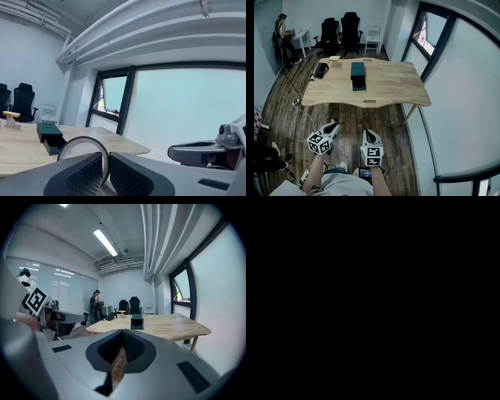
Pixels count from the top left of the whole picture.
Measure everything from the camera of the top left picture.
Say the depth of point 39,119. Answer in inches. 83.6 inches
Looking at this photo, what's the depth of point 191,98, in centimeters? 111.1 centimeters
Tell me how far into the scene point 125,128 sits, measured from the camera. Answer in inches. 62.3 inches
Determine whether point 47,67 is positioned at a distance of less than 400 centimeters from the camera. yes
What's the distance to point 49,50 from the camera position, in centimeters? 219.0 centimeters
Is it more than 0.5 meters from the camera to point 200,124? yes
